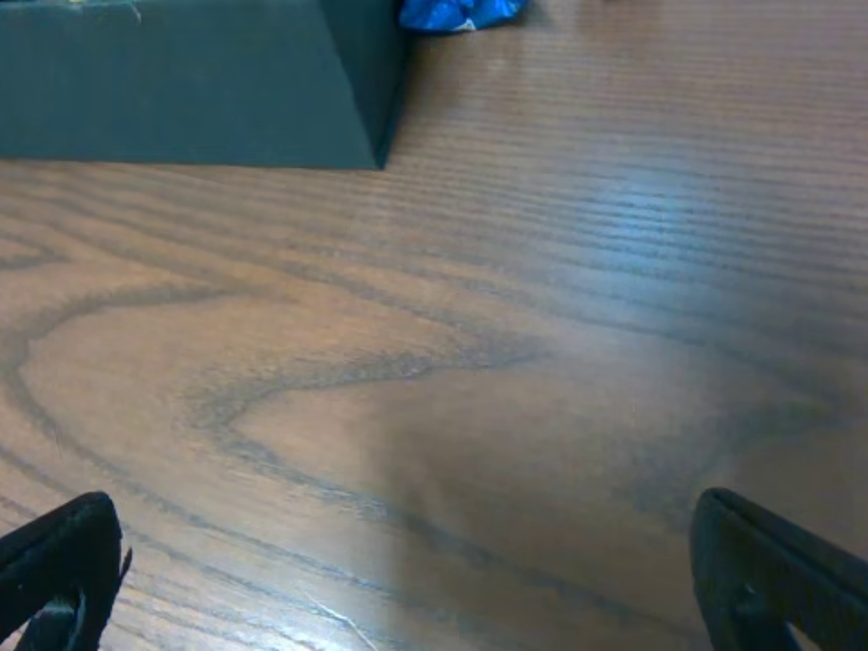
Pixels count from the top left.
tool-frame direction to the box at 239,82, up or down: up
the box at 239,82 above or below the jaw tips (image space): above
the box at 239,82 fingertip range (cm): 16
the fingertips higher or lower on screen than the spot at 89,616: higher
